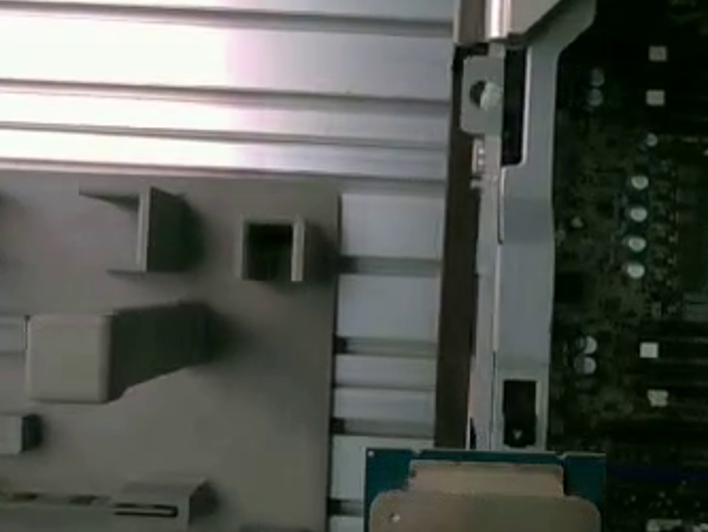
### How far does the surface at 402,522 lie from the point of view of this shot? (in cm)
Approximately 15.3 cm

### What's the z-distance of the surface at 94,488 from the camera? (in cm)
Approximately 42.3 cm

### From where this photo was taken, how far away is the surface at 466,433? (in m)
Approximately 0.393 m

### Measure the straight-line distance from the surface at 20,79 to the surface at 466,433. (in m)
Approximately 0.282 m

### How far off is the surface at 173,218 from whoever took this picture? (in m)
Approximately 0.409 m

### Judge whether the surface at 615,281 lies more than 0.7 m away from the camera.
No

